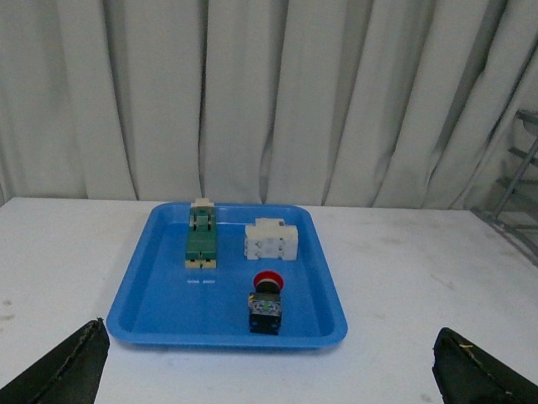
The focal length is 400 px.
- Which side of the blue tray at pixel (169, 304) would you tap to send it toward the middle of the picture, right or left?
- Left.
- Rotate the picture 90 degrees clockwise: which edge, top or bottom, is the blue tray at pixel (169, 304) now closer to?
- Top.
